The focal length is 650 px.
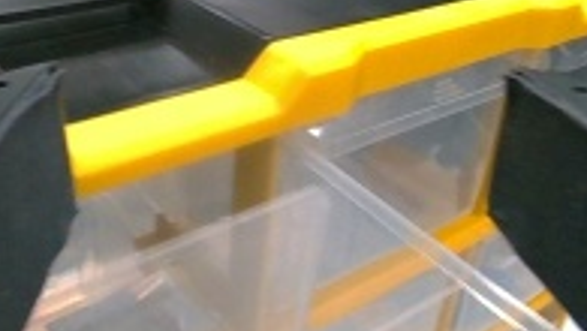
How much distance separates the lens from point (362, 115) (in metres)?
0.19

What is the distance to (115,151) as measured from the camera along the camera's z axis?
134 millimetres

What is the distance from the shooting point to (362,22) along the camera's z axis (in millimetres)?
187

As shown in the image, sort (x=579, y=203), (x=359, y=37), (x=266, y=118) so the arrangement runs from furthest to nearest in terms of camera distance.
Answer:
(x=359, y=37) → (x=266, y=118) → (x=579, y=203)

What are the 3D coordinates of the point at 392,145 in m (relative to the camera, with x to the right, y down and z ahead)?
(0.032, -0.006, 0.220)

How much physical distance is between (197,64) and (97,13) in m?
0.04

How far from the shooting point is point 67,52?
0.17 m

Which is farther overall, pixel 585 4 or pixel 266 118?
pixel 585 4

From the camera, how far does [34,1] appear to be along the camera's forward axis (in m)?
0.18

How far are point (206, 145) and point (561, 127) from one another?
0.250 ft

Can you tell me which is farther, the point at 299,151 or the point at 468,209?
the point at 468,209

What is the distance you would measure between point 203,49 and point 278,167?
41 mm

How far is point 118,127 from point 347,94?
0.06 metres

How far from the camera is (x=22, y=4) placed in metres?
0.18

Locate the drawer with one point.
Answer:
[447,305]

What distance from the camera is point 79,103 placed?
0.15 metres

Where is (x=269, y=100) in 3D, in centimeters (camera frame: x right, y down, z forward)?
(-0.6, -1.6, 15.8)

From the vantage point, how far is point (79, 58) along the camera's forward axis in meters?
0.17
